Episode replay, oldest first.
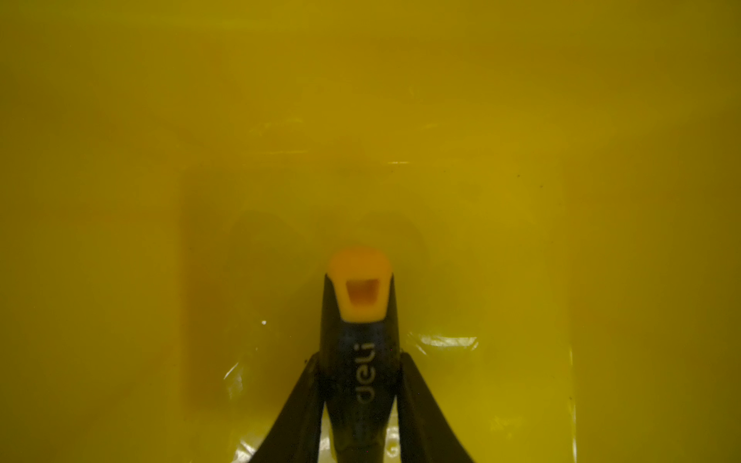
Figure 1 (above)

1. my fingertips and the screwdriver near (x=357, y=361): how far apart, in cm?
2.1
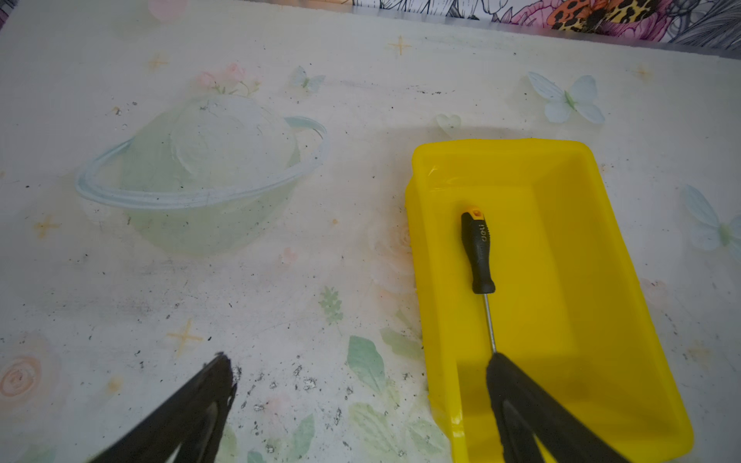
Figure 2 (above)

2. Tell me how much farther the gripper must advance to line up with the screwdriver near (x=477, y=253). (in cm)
16.2
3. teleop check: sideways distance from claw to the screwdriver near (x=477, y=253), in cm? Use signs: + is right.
12.1
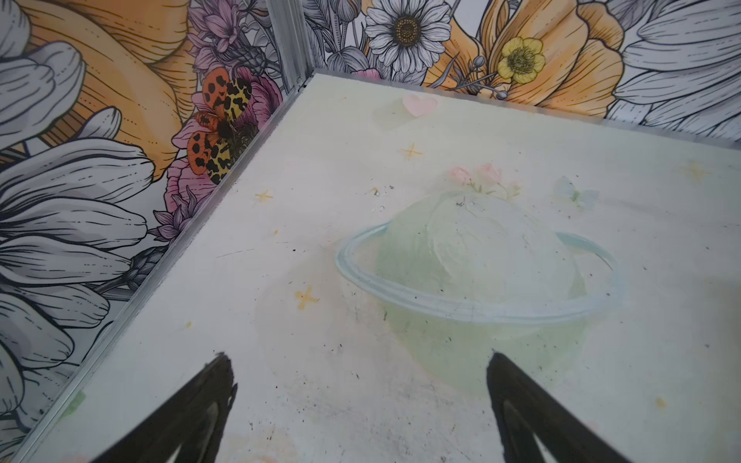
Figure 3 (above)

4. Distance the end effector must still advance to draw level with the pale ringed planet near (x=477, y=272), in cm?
14.8
